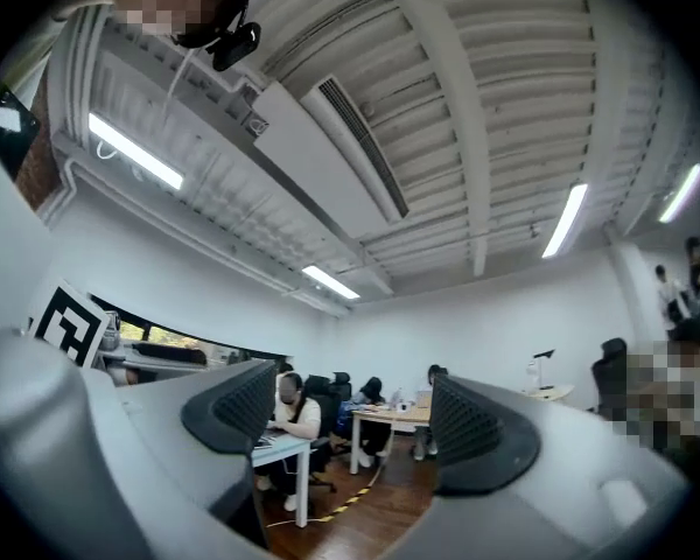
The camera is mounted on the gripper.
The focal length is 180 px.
Along the depth axis, the point at 211,351 lies beyond the point at 378,401 by 0.9 feet.
Given the point at 219,231 and the point at 364,372, the farther one from the lens is the point at 364,372.
From the camera's viewpoint, the closer of the point at 369,282 and the point at 306,254 is the point at 306,254.
